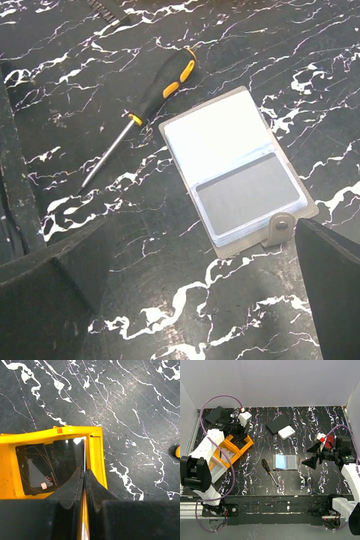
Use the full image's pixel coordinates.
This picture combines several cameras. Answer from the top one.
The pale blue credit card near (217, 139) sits 326 mm from the camera.
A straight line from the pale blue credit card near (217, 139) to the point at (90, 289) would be 231 mm long.
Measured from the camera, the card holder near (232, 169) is 317 mm away.
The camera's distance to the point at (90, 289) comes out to 121 mm.
